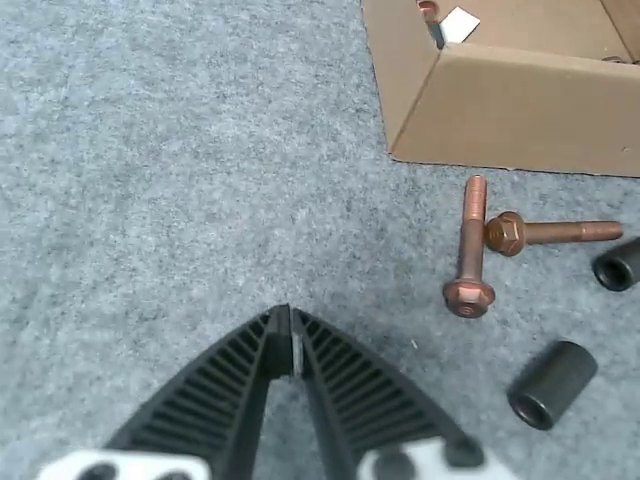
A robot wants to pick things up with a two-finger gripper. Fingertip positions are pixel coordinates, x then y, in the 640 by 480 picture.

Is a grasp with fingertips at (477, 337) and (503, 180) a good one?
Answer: No

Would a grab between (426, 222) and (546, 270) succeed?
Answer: Yes

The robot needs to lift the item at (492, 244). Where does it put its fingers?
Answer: [[435, 223], [534, 270]]

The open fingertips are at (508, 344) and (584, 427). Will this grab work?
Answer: Yes

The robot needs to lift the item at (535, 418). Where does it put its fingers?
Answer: [[509, 344], [583, 426]]

